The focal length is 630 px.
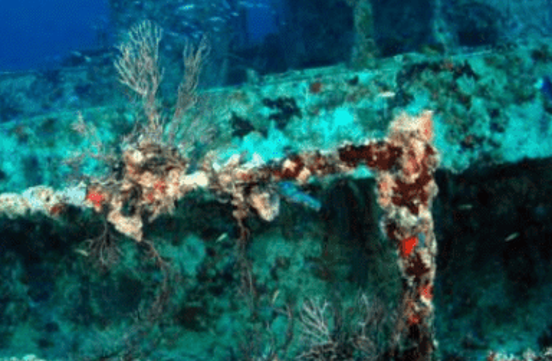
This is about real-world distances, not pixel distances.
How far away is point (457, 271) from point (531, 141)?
92cm

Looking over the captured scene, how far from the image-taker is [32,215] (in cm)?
213

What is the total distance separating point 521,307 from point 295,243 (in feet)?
4.08

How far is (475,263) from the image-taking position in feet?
12.3

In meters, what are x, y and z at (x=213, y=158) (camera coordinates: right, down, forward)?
(-0.23, -0.08, 2.31)

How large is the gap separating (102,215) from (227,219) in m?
1.74

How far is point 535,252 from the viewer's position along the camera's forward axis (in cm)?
380

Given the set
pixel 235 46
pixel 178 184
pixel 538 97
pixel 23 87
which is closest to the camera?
pixel 178 184

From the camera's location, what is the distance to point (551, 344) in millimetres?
3549

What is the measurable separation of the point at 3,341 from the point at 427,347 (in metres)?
3.17

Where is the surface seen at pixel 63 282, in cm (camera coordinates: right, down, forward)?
(-145, 70, 422)

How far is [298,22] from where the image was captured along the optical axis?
7031 mm

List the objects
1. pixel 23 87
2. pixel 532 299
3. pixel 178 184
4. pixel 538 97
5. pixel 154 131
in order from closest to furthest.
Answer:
1. pixel 178 184
2. pixel 154 131
3. pixel 538 97
4. pixel 532 299
5. pixel 23 87

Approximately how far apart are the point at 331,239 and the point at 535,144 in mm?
1232

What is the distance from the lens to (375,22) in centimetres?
624

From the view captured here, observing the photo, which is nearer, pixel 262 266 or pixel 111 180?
pixel 111 180

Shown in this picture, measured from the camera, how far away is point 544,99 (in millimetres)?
3180

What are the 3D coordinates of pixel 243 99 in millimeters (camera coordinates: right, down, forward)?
(-170, -418, 3263)

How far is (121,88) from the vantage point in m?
6.72

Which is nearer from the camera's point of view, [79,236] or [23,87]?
[79,236]

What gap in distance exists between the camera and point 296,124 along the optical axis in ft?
10.7

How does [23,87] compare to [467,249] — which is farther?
[23,87]

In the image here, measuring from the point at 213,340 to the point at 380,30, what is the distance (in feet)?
11.9
